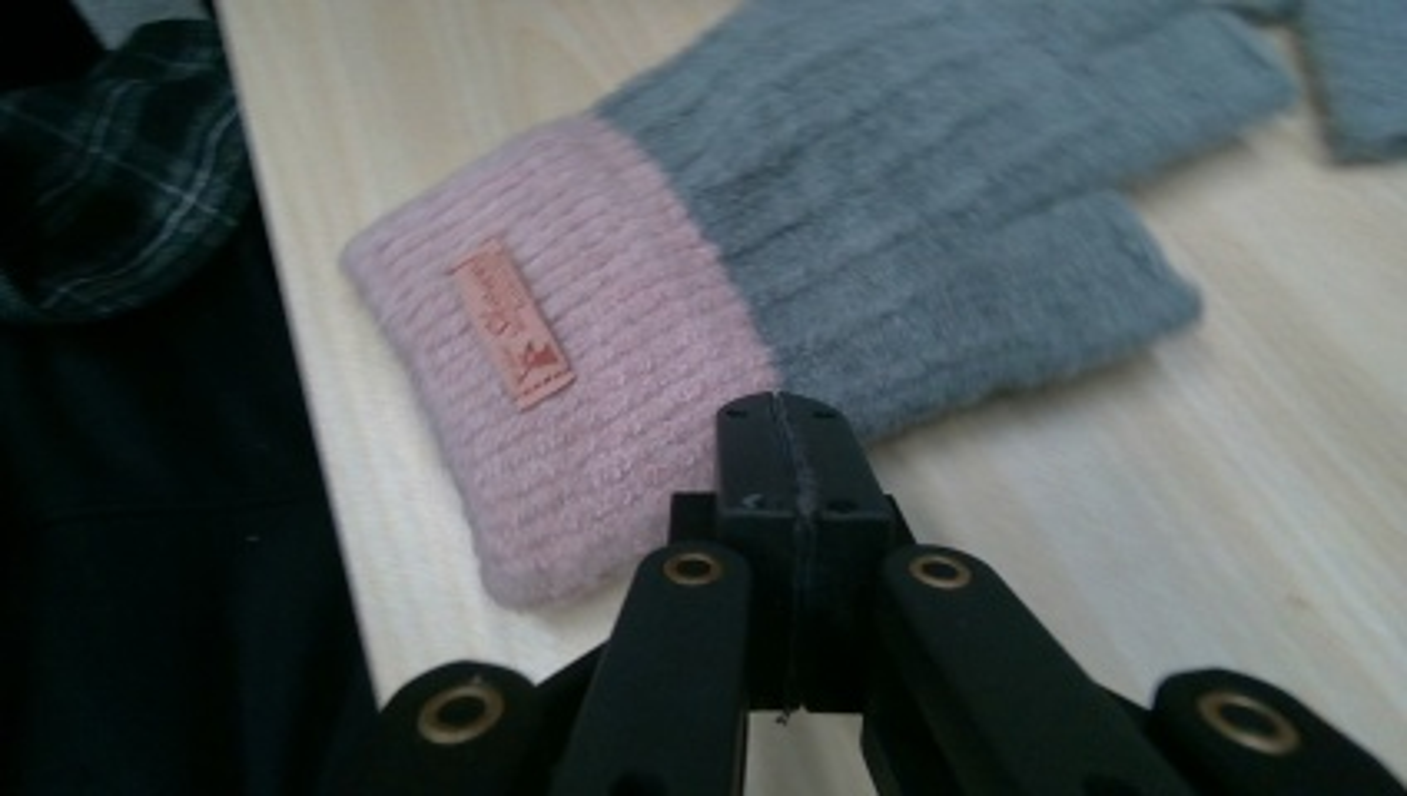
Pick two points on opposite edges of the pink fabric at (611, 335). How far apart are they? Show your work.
True size ≈ 5.7 cm
Edge pixels: (433, 418), (728, 281)
Size in the image = √((728 − 433)² + (418 − 281)²) = 325 px
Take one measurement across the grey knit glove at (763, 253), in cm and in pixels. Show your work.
True size ≈ 15.9 cm
Edge pixels: (427, 401), (1254, 39)
Size in the image = √((1254 − 427)² + (401 − 39)²) = 903 px
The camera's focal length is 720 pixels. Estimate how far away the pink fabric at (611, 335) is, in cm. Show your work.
Distance from the camera = focal length × true size ÷ size in the image = 720 × 5.7 ÷ 325 = 12.6 cm
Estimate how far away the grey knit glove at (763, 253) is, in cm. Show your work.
Distance from the camera = focal length × true size ÷ size in the image = 720 × 15.9 ÷ 903 = 12.7 cm
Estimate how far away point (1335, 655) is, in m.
0.100
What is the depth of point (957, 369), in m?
0.114
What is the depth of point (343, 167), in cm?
16.0
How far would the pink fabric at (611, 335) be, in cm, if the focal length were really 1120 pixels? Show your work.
Distance from the camera = focal length × true size ÷ size in the image = 1120 × 5.7 ÷ 325 = 19.6 cm
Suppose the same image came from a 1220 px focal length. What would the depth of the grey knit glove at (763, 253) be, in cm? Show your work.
Distance from the camera = focal length × true size ÷ size in the image = 1220 × 15.9 ÷ 903 = 21.5 cm
